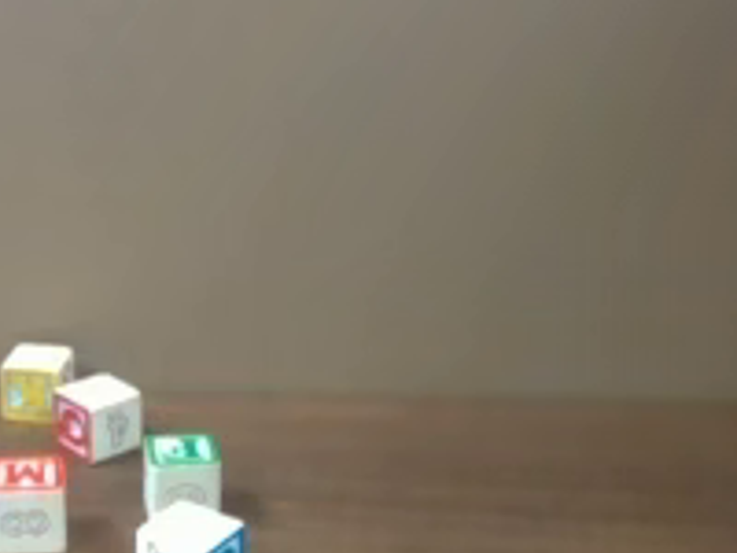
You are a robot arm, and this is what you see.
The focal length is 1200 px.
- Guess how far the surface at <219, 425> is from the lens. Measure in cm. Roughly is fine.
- 60 centimeters
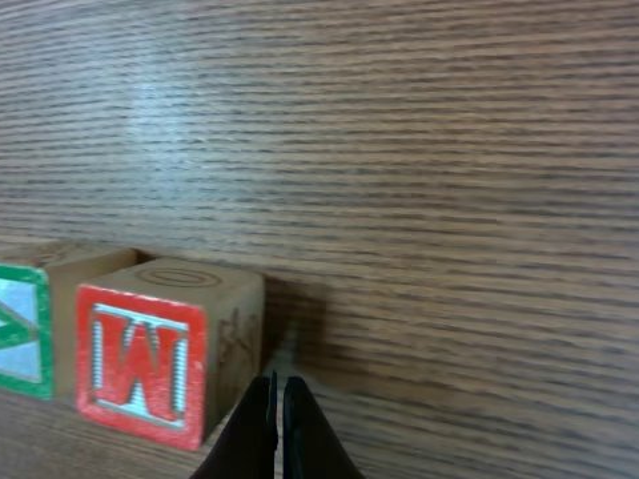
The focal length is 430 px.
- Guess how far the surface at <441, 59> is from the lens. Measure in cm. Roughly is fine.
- 9 centimeters
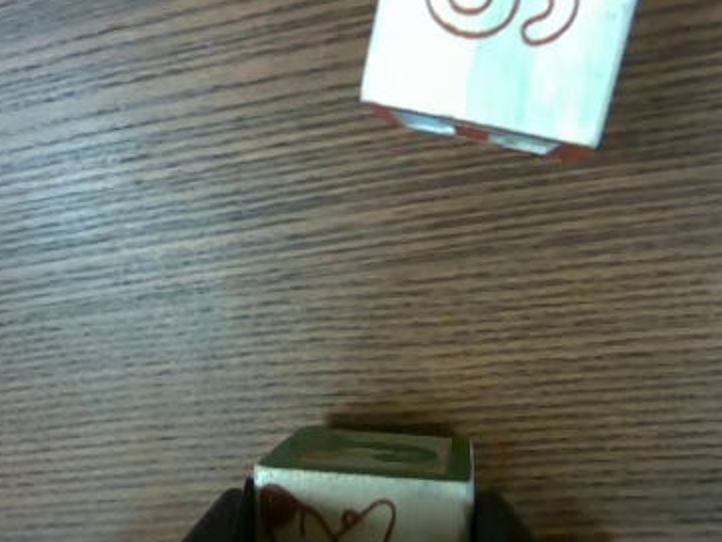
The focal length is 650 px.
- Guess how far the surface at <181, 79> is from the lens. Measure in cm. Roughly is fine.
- 12 centimeters
